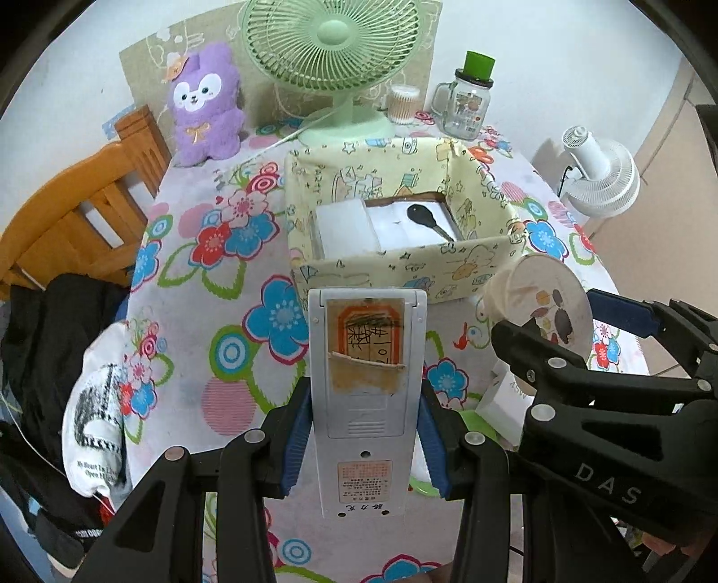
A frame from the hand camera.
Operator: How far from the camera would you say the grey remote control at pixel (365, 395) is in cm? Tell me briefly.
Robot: Estimated at 10.1 cm.
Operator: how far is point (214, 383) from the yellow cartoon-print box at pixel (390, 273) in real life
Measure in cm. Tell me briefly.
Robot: Around 19.3 cm, point to point.
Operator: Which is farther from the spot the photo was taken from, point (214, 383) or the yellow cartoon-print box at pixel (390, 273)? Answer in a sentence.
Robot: Point (214, 383) lies farther out.
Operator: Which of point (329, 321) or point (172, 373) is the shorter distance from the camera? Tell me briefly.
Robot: Point (329, 321), by the look of it.
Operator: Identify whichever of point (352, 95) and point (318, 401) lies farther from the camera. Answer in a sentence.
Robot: Point (352, 95) is more distant.
